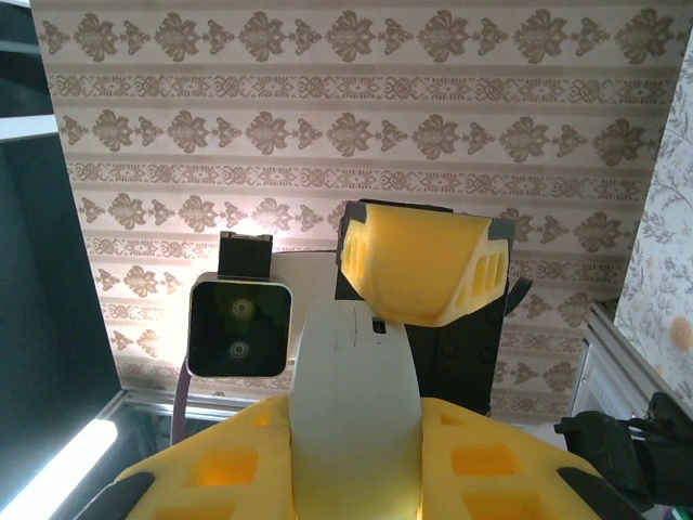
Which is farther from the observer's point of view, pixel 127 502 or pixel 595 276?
pixel 595 276

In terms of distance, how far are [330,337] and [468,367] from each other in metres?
0.10

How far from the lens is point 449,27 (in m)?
0.60

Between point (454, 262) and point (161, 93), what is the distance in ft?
2.38

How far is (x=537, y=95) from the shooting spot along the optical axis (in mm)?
621

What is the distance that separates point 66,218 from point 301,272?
7.442 feet

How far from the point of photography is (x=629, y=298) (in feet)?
1.99

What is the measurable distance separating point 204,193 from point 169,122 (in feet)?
0.42

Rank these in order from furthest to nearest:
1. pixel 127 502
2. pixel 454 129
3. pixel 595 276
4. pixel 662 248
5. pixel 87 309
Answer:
pixel 87 309, pixel 595 276, pixel 454 129, pixel 662 248, pixel 127 502

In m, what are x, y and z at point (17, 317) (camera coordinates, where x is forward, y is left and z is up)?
(2.036, 1.617, -0.284)

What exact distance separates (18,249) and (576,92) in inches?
95.29

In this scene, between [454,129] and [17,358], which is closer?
[454,129]

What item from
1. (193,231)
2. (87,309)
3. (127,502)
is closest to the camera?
(127,502)

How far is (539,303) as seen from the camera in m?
0.74

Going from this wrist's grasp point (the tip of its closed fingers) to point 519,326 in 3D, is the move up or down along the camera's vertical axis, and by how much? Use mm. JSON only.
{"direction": "down", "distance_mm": 85}

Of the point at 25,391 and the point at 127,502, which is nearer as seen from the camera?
the point at 127,502

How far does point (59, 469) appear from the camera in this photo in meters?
0.68

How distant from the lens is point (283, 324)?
17.7cm

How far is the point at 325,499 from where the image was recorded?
0.07 meters

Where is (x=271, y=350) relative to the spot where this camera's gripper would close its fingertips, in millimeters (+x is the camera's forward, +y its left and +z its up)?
(84, 34, -2)

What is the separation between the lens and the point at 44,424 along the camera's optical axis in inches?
84.22

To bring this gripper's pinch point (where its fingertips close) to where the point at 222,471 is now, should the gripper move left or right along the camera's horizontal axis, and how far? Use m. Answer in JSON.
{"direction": "left", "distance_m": 0.022}

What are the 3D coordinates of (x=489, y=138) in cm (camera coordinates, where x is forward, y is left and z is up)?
(65.1, -21.7, 18.8)

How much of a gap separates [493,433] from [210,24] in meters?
0.73

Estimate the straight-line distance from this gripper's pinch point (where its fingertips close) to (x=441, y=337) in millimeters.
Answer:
86

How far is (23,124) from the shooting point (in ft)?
5.96

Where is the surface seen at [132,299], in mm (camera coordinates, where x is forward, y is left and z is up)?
(841, 434, -80)
